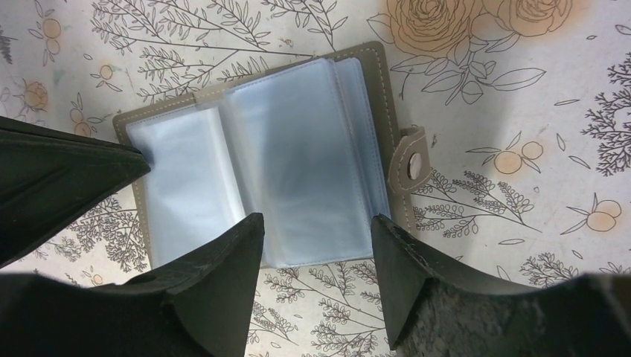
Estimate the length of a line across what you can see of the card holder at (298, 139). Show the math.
Physical size: about 9.7 cm
Edge pixels: (254, 77), (305, 264)
Apparent size = sqrt((305 - 254)^2 + (264 - 77)^2) = 194 px
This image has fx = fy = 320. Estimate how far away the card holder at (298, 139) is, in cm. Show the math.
Distance from the camera = focal length * physical size / apparent size = 320 * 9.7 / 194 = 16.0 cm
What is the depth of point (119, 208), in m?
0.204
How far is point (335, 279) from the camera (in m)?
0.178
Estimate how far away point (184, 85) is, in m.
0.175
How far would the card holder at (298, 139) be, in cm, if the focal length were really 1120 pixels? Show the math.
Distance from the camera = focal length * physical size / apparent size = 1120 * 9.7 / 194 = 56.0 cm
